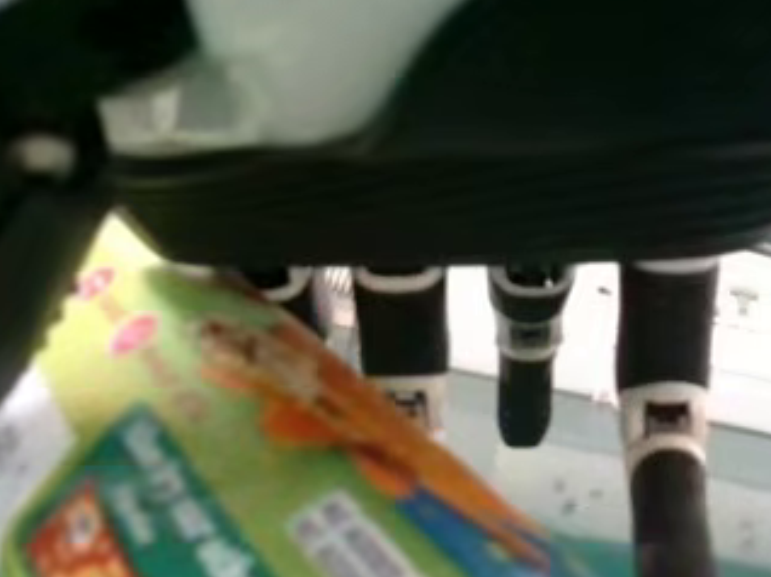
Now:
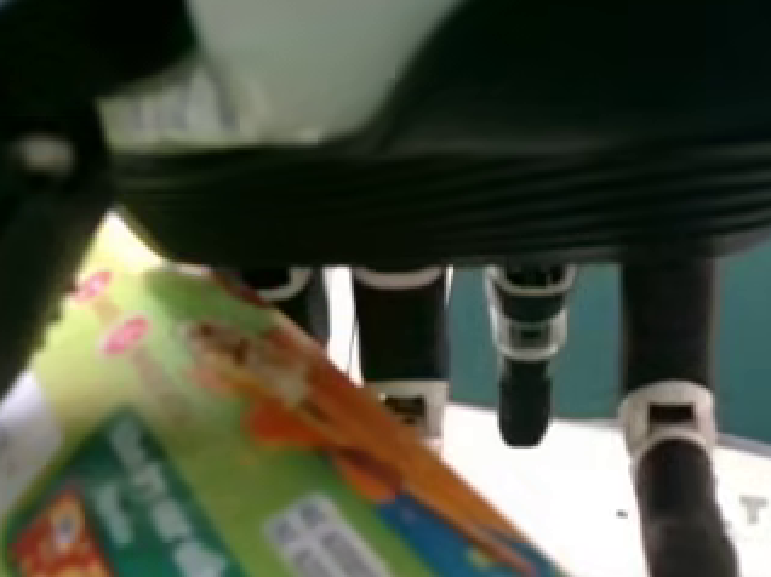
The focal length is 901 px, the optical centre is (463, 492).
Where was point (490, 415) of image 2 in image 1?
hidden
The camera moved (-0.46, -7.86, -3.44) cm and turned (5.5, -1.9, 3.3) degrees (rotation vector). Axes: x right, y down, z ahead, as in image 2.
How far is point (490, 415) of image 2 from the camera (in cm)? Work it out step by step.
In image 1: hidden, so can't triangulate
Depth by eye ≈ 55.3 cm
